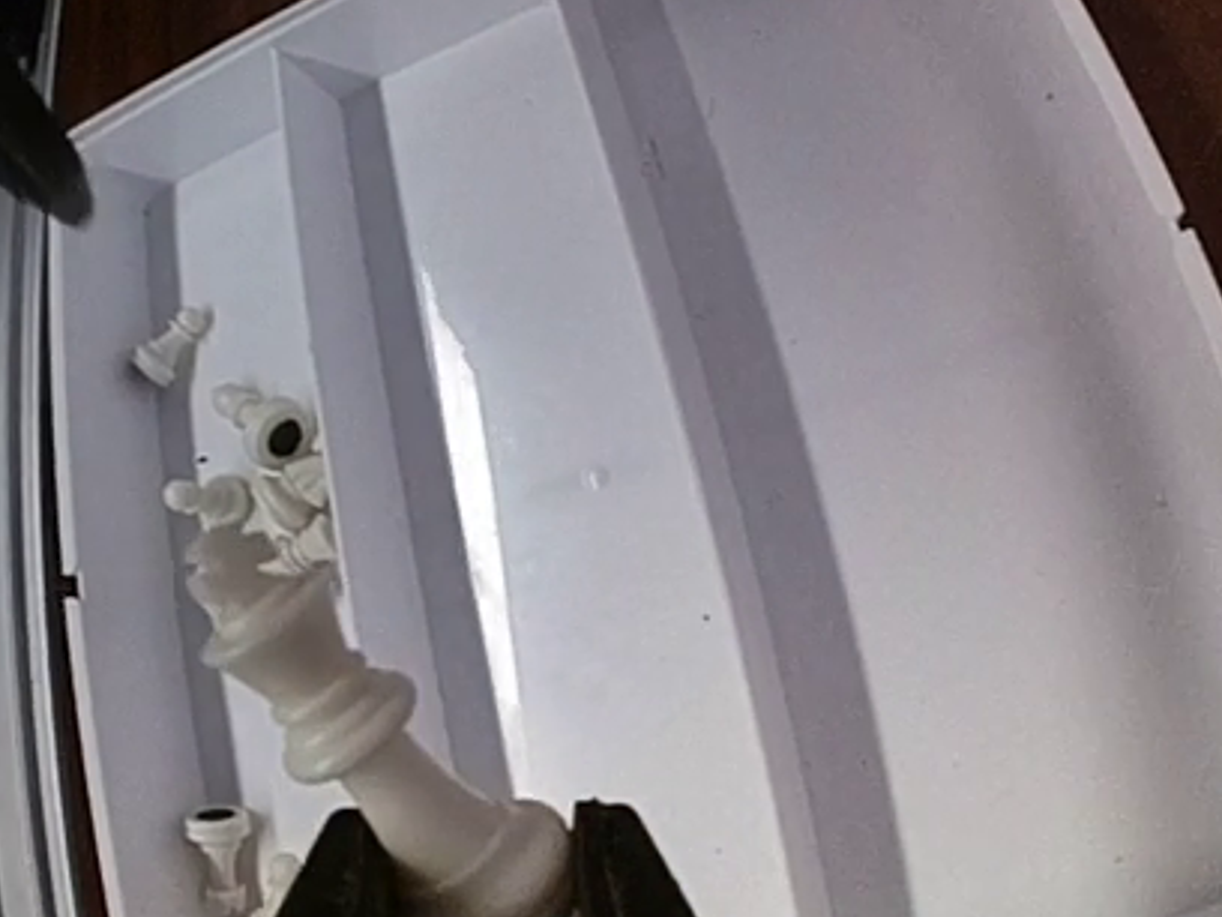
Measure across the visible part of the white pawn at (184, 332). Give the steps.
True span: about 2.7 cm
Opposite edges: (143, 374), (209, 308)
Span in the image = sqrt((209 - 143)^2 + (374 - 308)^2) = 93 px
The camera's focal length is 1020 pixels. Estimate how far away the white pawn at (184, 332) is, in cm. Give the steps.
Depth = focal length * true span / span in the image = 1020 * 2.7 / 93 = 29.6 cm
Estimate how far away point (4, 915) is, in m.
0.28
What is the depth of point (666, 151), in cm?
24.2
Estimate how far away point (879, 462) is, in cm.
20.0
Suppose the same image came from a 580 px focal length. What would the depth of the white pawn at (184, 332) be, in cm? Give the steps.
Depth = focal length * true span / span in the image = 580 * 2.7 / 93 = 16.8 cm
